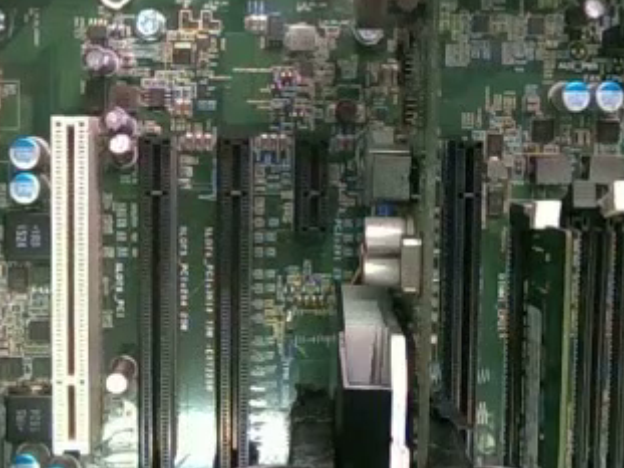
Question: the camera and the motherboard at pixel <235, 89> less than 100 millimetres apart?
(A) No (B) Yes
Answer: (A) No

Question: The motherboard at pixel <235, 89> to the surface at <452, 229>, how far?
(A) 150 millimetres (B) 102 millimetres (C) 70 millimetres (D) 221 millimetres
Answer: (C) 70 millimetres

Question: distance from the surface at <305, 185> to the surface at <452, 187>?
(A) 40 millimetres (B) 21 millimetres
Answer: (A) 40 millimetres

